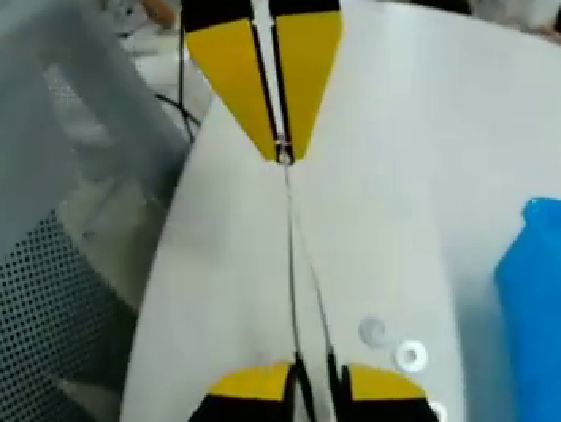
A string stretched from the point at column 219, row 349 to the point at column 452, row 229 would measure 6 in.
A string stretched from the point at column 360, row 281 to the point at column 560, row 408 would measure 5 in.
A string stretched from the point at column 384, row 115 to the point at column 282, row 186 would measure 5 in.
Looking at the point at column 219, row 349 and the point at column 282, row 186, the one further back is the point at column 282, row 186.
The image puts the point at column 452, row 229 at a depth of 7 in.
